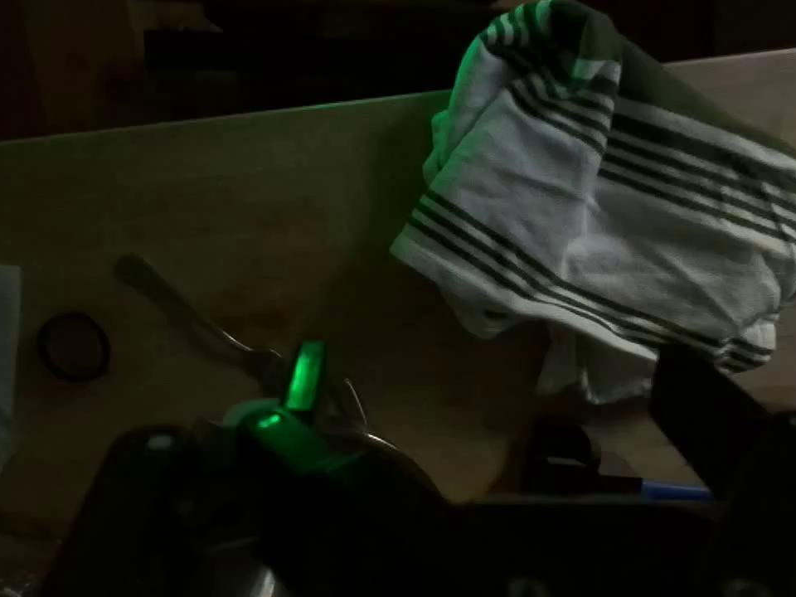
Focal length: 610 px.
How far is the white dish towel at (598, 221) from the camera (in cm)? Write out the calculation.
Real size ≈ 32.2 cm
Edges: (442, 112), (774, 344)
Size in the image = √((774 - 442)² + (344 - 112)²) = 405 px
Depth = focal length · real size / size in the image = 610 · 32.2 / 405 = 48.5 cm
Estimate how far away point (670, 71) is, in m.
0.460
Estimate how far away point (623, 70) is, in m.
0.433
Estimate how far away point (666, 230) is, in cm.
45.8
